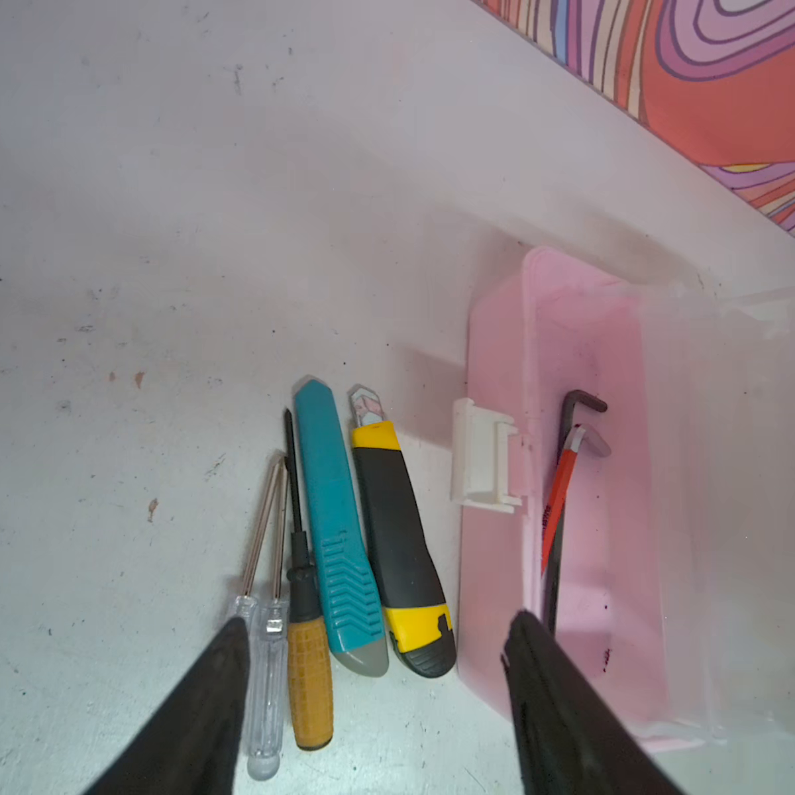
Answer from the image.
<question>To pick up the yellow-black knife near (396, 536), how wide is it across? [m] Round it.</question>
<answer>0.04 meters</answer>
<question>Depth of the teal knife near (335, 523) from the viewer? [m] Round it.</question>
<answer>0.25 meters.</answer>
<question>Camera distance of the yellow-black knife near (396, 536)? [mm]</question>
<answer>Approximately 264 millimeters.</answer>
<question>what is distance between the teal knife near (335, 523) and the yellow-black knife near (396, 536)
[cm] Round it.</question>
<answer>Roughly 4 centimeters in a straight line.</answer>
